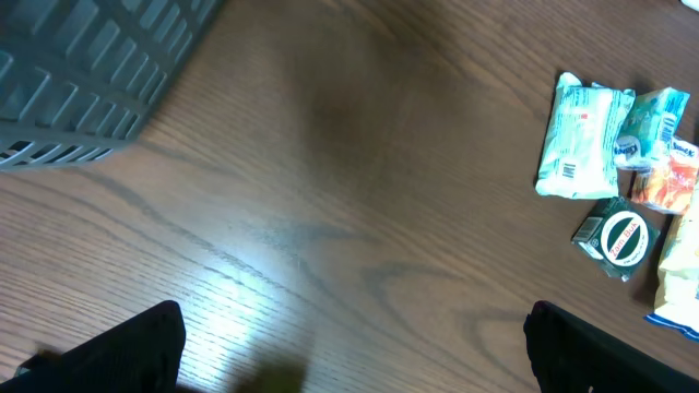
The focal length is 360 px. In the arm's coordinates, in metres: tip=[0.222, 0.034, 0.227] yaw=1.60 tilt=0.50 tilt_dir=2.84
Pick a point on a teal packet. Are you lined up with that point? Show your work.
Teal packet: pixel (644, 141)
Where the gripper would land: (305, 235)
Gap right in the image ≈ 0.316 m
Gap up in the image ≈ 0.092 m
Image right, in the arm's axes = (cos(yaw), sin(yaw)) = (cos(1.60), sin(1.60)) = (-0.029, 1.000)
Image up, in the arm's axes = (-sin(yaw), cos(yaw)) = (-1.000, -0.029)
Move = gap right · image right + gap up · image up = 0.316 · (-0.029, 1.000) + 0.092 · (-1.000, -0.029) = (-0.101, 0.313) m
Goal = tip + move = (0.222, 0.034) + (-0.101, 0.313) = (0.121, 0.347) m
Length of the move = √((-0.101)² + 0.313²) = 0.329 m
Lined up (within 0.02 m)? 0.329 ≥ 0.02, so no
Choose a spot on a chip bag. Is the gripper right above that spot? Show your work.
Chip bag: pixel (591, 108)
Where the gripper would land: (305, 235)
Gap right in the image ≈ 0.270 m
Gap up in the image ≈ 0.124 m
Image right, in the arm's axes = (cos(yaw), sin(yaw)) = (cos(1.60), sin(1.60)) = (-0.029, 1.000)
Image up, in the arm's axes = (-sin(yaw), cos(yaw)) = (-1.000, -0.029)
Move = gap right · image right + gap up · image up = 0.270 · (-0.029, 1.000) + 0.124 · (-1.000, -0.029) = (-0.132, 0.266) m
Goal = tip + move = (0.222, 0.034) + (-0.132, 0.266) = (0.090, 0.300) m
Length of the move = √((-0.132)² + 0.266²) = 0.297 m
Lined up (within 0.02 m)? 0.297 ≥ 0.02, so no
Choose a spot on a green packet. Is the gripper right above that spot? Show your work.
Green packet: pixel (615, 236)
Where the gripper would land: (305, 235)
Gap right in the image ≈ 0.309 m
Gap up in the image ≈ 0.000 m
Image right, in the arm's axes = (cos(yaw), sin(yaw)) = (cos(1.60), sin(1.60)) = (-0.029, 1.000)
Image up, in the arm's axes = (-sin(yaw), cos(yaw)) = (-1.000, -0.029)
Move = gap right · image right + gap up · image up = 0.309 · (-0.029, 1.000) + 0.000 · (-1.000, -0.029) = (-0.009, 0.309) m
Goal = tip + move = (0.222, 0.034) + (-0.009, 0.309) = (0.213, 0.343) m
Length of the move = √((-0.009)² + 0.309²) = 0.309 m
Lined up (within 0.02 m)? 0.309 ≥ 0.02, so no
